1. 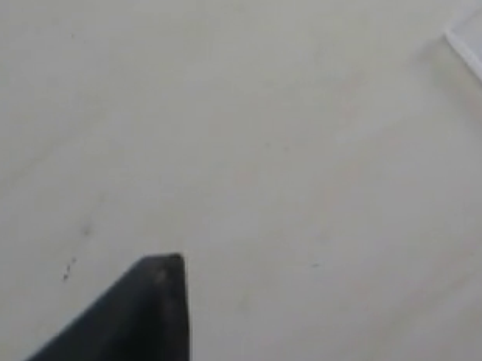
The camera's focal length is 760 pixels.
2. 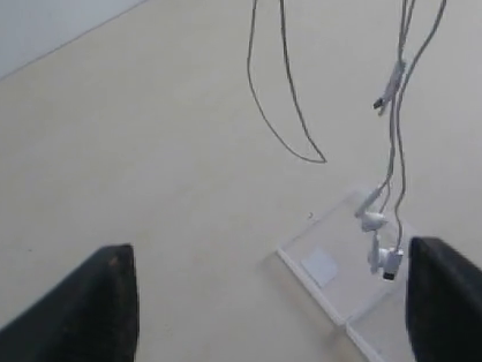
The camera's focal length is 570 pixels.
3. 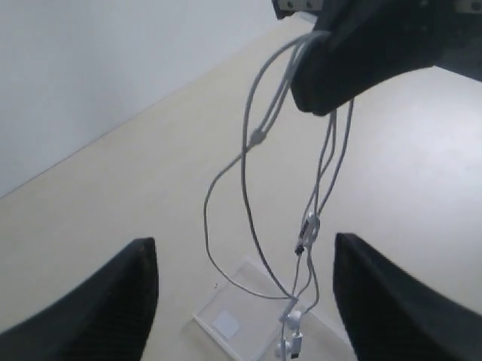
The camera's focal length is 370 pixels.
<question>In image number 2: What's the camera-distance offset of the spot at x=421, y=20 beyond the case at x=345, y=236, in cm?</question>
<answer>The spot at x=421, y=20 sits 13.4 centimeters further back.</answer>
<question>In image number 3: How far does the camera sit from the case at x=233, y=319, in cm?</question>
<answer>Close to 48.1 centimeters.</answer>
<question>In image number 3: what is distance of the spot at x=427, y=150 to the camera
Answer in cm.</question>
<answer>68.4 centimeters.</answer>
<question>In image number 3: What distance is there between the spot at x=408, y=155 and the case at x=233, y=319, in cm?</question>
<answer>Just about 42.9 centimeters.</answer>
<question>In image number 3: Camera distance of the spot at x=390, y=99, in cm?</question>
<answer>Around 79.1 centimeters.</answer>
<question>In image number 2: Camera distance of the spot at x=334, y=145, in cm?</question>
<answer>Maybe 60.3 centimeters.</answer>
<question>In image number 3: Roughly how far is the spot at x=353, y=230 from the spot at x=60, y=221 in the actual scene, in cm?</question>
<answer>I get 45.8 centimeters.</answer>
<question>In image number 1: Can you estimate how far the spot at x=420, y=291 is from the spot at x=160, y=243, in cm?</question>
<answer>roughly 15.6 centimeters</answer>
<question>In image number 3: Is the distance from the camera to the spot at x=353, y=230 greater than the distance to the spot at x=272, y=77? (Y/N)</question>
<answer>N</answer>
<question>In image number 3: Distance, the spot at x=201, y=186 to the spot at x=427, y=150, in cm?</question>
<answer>Just about 41.4 centimeters.</answer>
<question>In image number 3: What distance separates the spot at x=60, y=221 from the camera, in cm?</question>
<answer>59.1 centimeters, roughly.</answer>
